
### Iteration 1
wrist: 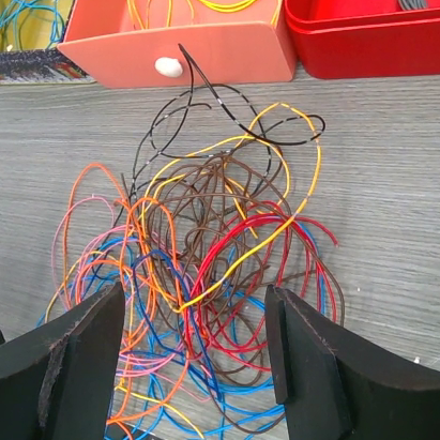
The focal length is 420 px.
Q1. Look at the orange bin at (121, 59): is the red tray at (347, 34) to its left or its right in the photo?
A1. right


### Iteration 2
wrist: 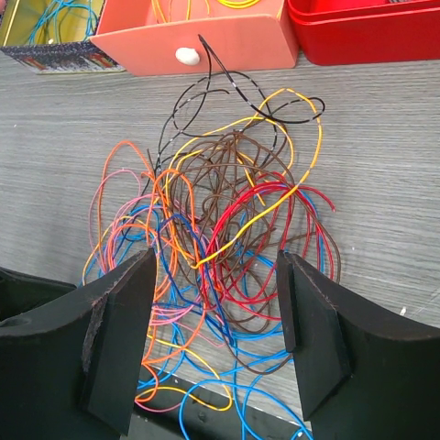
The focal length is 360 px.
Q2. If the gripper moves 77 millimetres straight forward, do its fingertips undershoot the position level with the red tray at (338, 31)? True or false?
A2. true

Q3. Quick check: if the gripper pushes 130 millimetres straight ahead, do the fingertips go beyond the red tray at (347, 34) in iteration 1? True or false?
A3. false

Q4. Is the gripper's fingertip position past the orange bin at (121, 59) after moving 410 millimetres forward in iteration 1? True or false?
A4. true

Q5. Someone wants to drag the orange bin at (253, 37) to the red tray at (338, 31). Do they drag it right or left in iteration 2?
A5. right

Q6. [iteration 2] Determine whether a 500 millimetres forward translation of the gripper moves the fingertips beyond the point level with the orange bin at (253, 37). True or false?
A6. true

